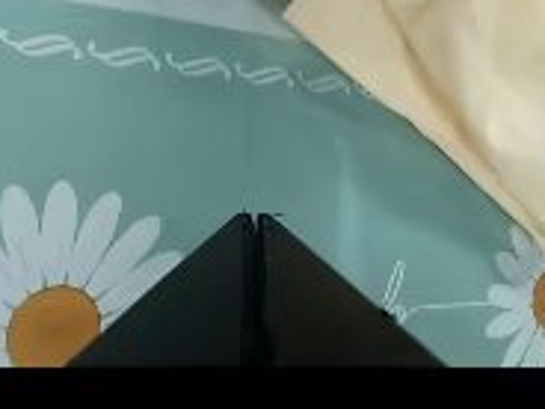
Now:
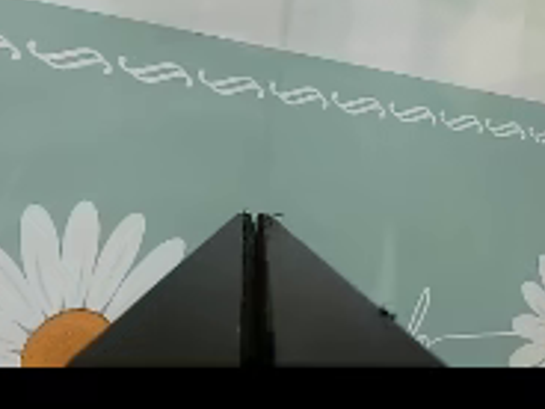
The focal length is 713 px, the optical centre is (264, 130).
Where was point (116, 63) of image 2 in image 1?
[86, 49]
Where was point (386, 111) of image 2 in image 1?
[350, 88]
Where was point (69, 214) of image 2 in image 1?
[47, 194]
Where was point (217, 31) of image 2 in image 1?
[182, 16]
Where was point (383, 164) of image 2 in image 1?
[351, 140]
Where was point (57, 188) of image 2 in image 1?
[34, 169]
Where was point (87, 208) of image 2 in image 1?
[64, 188]
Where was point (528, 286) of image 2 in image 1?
[501, 256]
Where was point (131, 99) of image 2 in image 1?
[102, 82]
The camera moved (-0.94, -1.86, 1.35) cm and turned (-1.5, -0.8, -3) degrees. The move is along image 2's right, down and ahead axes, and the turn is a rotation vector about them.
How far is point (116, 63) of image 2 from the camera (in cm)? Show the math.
Match in image 1: (86, 49)
Lens distortion: small
With the camera's turn undone = (86, 49) rotated by (1.5, 0.8, 3) degrees = (101, 21)
Shift in y = 21 - 63 = -42 px
Pixels from centre = 21 - 130 = -109 px
Depth = (focal length · move down - pixels from centre · move ahead) / shift = (713 · (-1.86) - (-109) · 1.35) / (-42) = (-1326.18 - (-147.15)) / (-42) = -1179.03 / (-42) = 28.1 cm
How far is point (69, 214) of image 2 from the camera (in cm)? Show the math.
Match in image 1: (47, 194)
Lens distortion: small
With the camera's turn undone = (47, 194) rotated by (1.5, 0.8, 3) degrees = (56, 164)
Shift in y = 164 - 214 = -50 px
Pixels from centre = 164 - 130 = 34 px
Depth = (focal length · move down - pixels from centre · move ahead) / shift = (713 · (-1.86) - 34 · 1.35) / (-50) = (-1326.18 - 45.9) / (-50) = -1372.08 / (-50) = 27.4 cm
